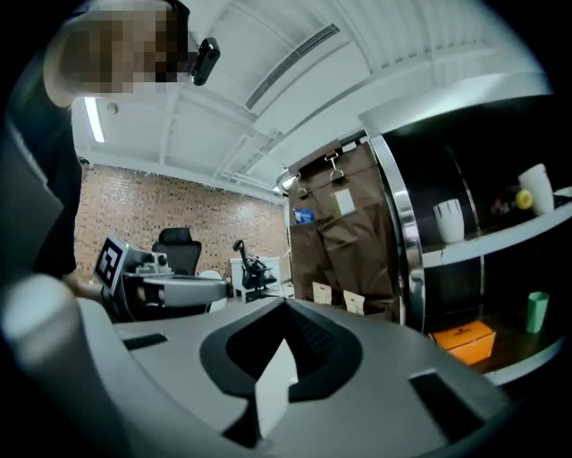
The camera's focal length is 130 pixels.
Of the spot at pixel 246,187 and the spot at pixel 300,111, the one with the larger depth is the spot at pixel 246,187.
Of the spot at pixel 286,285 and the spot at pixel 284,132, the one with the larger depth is the spot at pixel 286,285.
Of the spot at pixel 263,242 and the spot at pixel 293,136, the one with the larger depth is the spot at pixel 263,242.
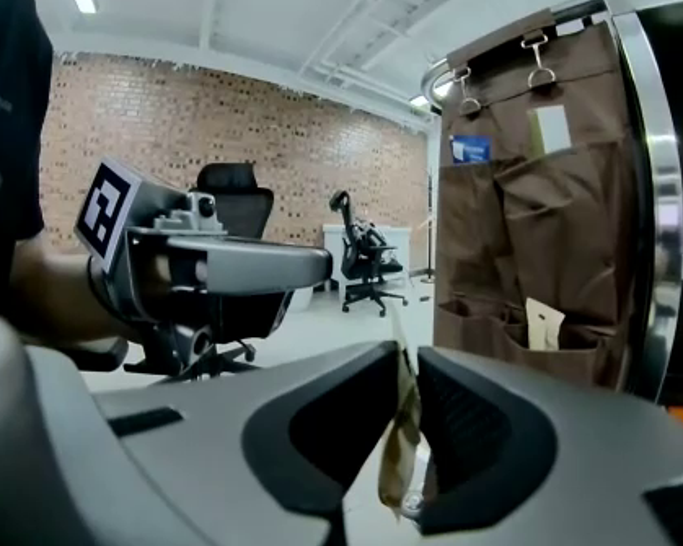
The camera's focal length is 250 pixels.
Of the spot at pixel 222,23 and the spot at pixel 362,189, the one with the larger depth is the spot at pixel 362,189.
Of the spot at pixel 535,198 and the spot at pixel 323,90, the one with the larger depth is the spot at pixel 323,90.
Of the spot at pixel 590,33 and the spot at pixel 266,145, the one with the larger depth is the spot at pixel 266,145.
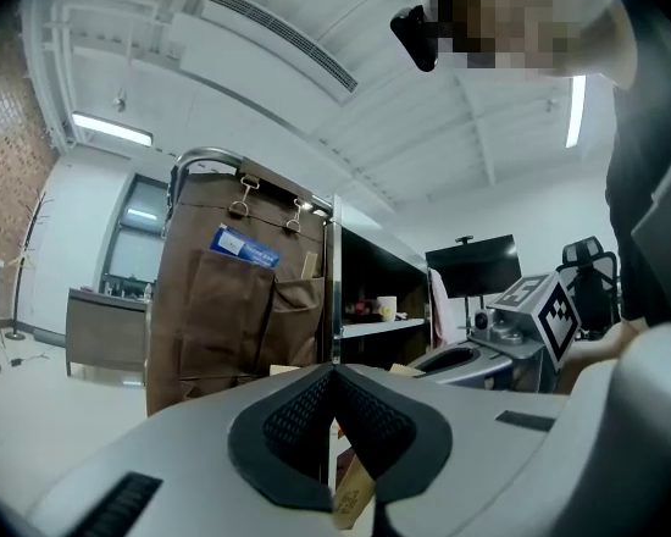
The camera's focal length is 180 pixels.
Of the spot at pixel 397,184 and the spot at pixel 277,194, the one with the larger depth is the spot at pixel 397,184.
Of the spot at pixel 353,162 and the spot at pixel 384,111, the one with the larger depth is the spot at pixel 353,162.
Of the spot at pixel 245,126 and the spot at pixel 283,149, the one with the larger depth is the spot at pixel 283,149.
